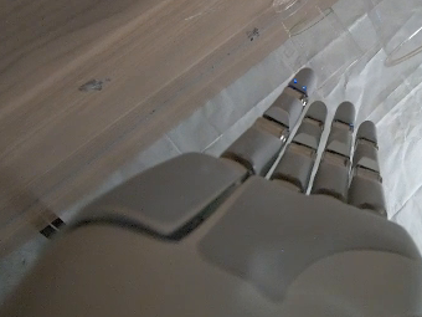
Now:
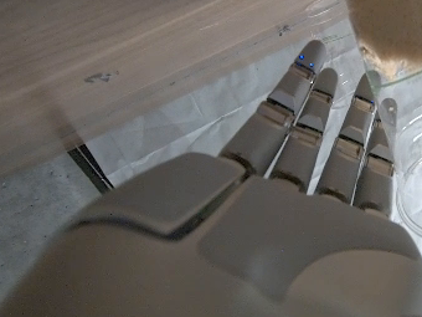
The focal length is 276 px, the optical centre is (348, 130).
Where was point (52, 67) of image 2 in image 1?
[55, 60]
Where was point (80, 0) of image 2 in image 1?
out of view
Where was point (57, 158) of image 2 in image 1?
[27, 244]
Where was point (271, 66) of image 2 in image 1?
[243, 88]
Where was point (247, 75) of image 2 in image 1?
[221, 102]
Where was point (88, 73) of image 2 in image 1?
[83, 78]
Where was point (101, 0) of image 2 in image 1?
out of view
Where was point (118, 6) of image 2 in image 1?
out of view
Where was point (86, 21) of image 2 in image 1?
out of view
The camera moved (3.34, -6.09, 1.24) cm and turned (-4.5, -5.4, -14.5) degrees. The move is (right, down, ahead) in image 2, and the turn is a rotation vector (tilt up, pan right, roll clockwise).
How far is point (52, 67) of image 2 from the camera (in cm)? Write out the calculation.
Match in image 1: (55, 60)
Lens distortion: small, but non-square pixels can throw off triangulation
Depth ≈ 16.9 cm
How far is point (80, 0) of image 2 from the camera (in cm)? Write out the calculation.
Match in image 1: out of view, so can't triangulate
Depth ≈ 11.7 cm
